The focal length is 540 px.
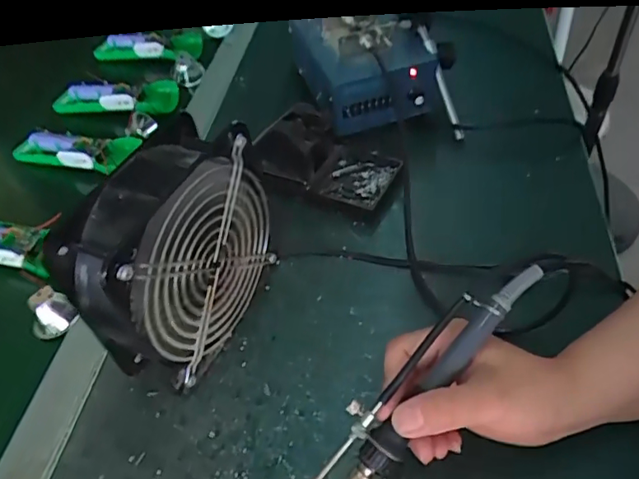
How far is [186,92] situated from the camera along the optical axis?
22.13 inches

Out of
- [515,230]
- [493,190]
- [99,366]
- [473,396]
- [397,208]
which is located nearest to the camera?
[473,396]

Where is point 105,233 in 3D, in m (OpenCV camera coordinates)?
(-0.119, -0.003, 0.299)

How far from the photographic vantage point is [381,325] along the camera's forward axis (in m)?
0.405

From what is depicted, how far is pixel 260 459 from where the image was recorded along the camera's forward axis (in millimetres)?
347

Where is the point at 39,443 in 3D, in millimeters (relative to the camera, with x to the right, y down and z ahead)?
(-187, 136, 359)

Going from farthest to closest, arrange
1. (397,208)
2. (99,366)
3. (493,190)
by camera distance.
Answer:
(493,190)
(397,208)
(99,366)

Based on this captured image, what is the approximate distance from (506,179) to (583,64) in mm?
500

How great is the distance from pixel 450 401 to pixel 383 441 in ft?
0.146

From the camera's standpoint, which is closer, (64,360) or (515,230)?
(64,360)

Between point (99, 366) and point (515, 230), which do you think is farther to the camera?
point (515, 230)

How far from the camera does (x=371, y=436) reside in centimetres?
30.1

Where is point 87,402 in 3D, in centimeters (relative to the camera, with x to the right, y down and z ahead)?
(-16.2, 11.5, 37.6)

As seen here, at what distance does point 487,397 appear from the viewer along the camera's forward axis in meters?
0.286

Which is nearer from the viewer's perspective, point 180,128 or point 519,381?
point 519,381

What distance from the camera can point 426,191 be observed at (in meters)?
0.511

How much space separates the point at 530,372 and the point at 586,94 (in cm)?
75.1

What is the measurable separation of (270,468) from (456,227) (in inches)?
12.58

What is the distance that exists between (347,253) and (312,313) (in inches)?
2.36

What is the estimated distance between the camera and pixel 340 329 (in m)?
0.404

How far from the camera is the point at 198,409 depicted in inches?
14.63

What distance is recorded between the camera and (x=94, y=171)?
502 millimetres

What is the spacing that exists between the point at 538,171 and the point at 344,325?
0.233 metres
